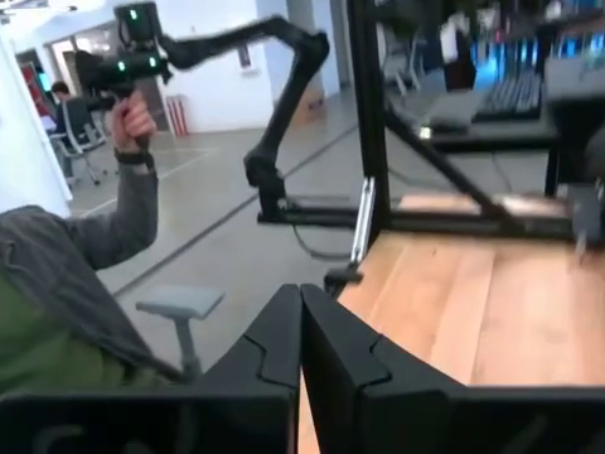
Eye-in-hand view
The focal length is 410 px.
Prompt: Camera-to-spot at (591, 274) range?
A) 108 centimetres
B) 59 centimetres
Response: B

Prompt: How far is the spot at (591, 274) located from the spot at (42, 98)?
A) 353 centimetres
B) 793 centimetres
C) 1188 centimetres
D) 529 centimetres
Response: D

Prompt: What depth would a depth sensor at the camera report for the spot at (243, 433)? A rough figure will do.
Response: 4 centimetres.

